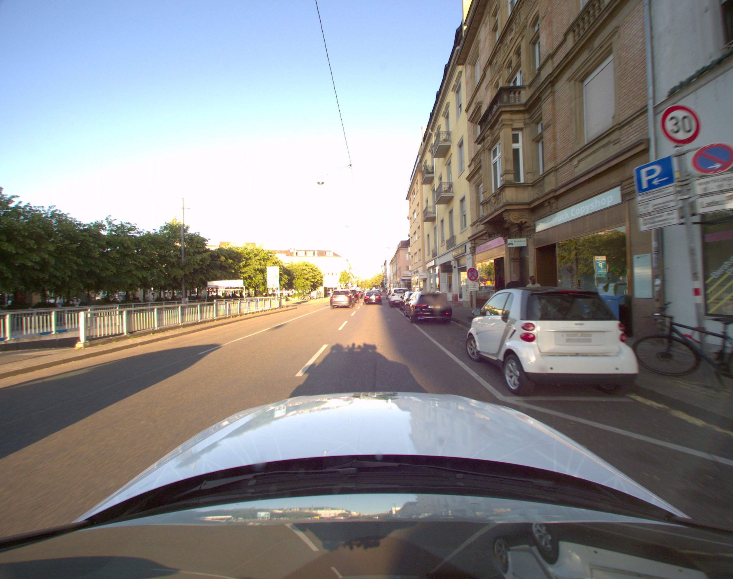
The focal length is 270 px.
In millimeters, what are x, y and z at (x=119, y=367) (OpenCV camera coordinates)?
(-5851, 1810, 6353)

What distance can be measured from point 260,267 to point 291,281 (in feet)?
42.0

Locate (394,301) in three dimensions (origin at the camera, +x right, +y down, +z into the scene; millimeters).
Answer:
(1854, 1127, 22803)

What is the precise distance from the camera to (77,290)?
1899 cm

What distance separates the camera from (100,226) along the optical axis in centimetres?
2076

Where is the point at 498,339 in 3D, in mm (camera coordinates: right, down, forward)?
(2132, 849, 4605)

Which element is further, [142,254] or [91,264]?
[142,254]

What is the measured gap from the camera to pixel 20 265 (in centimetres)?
1513

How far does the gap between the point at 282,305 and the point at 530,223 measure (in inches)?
877

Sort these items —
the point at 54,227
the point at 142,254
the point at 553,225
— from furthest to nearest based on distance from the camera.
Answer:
the point at 142,254 → the point at 54,227 → the point at 553,225

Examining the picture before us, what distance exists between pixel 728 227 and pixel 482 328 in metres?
5.20

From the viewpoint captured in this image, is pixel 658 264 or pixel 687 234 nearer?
pixel 687 234

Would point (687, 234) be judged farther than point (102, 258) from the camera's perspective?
No

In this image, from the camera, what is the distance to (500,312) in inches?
182

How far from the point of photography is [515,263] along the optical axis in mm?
12468

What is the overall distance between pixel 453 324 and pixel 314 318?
7.90 metres

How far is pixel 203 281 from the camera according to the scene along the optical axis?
1110 inches

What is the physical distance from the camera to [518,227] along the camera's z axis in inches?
453

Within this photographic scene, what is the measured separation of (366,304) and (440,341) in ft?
68.9

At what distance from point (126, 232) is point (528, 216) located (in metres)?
29.1

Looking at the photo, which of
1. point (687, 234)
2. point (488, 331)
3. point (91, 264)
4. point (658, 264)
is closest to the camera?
point (488, 331)

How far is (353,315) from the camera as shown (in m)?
16.5

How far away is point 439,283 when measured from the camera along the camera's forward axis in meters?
26.7
